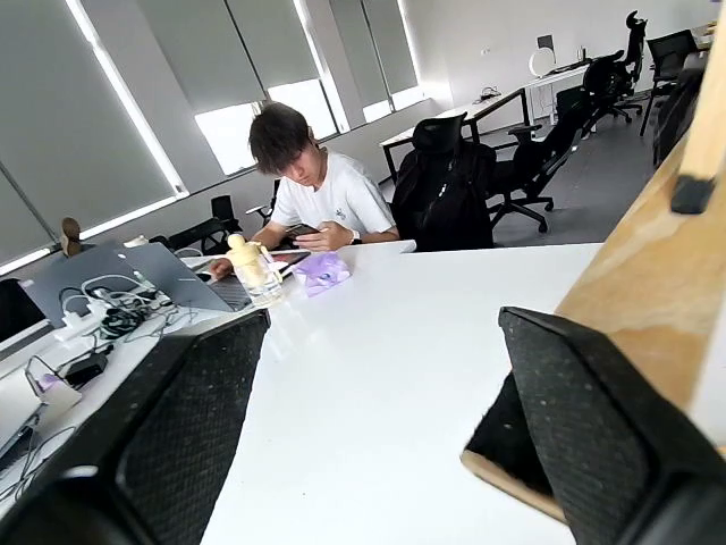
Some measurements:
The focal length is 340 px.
Note to self: check how much farther the spot at 310,441 is from the camera than the spot at 607,439. Answer in inches. Answer: ~14.7 in
Note to self: check how much farther the spot at 197,301 is from the camera than the spot at 290,450. Answer in inches. Answer: ~19.1 in
Note to self: check how much farther the spot at 288,360 is from the camera than the spot at 652,510. Answer in inches. Answer: ~21.7 in
Checking: how far is the spot at 191,377 from my camera right now? Answer in inches. Answer: ~2.5 in
How far off is the spot at 288,360 from the spot at 652,510? Answer in inches. Answer: ~23.2 in
